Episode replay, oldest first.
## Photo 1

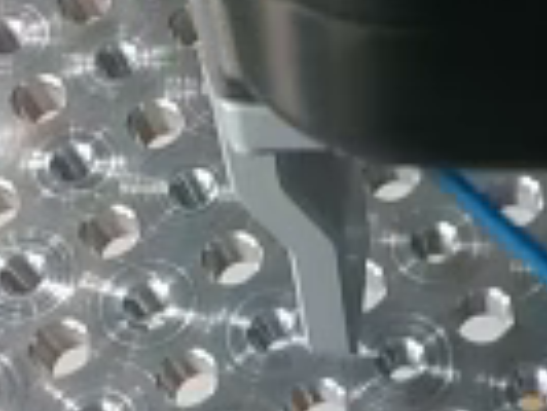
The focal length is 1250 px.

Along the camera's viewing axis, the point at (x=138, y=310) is 197 millimetres out.
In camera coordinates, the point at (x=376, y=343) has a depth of 188 millimetres.
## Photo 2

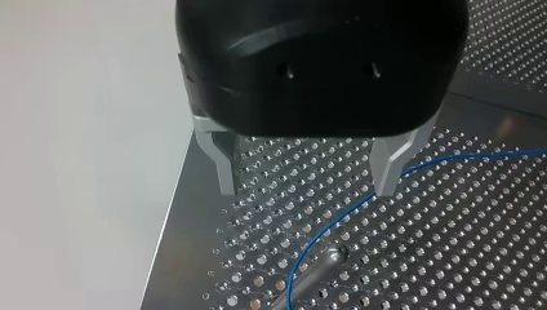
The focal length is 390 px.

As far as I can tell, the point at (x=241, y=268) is 354 millimetres from the camera.
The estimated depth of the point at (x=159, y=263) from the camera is 340 millimetres.
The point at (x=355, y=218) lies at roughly 405 millimetres from the camera.
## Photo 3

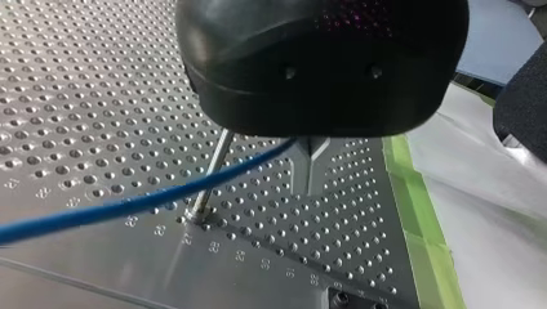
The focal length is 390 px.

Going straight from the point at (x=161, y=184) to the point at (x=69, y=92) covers 128 millimetres.
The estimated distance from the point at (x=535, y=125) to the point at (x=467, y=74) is 202 millimetres.
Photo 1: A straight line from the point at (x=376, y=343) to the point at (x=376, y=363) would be 3 millimetres long.
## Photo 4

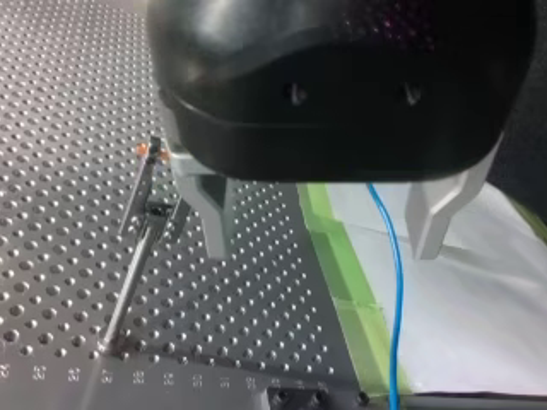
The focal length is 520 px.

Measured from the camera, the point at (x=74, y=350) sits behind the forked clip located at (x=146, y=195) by 67 millimetres.
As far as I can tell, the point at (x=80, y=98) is 559 millimetres from the camera.
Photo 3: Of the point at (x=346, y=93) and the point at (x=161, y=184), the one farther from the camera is the point at (x=161, y=184).
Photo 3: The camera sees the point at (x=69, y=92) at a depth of 347 millimetres.
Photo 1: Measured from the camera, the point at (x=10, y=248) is 206 millimetres away.
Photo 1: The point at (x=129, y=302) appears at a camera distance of 198 millimetres.
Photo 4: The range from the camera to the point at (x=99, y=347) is 345 millimetres.
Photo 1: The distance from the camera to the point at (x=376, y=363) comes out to 186 millimetres.
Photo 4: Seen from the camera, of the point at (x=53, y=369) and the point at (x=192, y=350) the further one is the point at (x=192, y=350).
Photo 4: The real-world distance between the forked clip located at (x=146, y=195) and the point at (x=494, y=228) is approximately 603 millimetres.
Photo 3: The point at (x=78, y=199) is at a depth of 270 millimetres.
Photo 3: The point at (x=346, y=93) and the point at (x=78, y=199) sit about 243 millimetres from each other.
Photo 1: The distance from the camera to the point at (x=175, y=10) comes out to 222 millimetres.
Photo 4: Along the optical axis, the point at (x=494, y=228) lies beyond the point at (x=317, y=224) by 181 millimetres.
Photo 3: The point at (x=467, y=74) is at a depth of 891 millimetres.
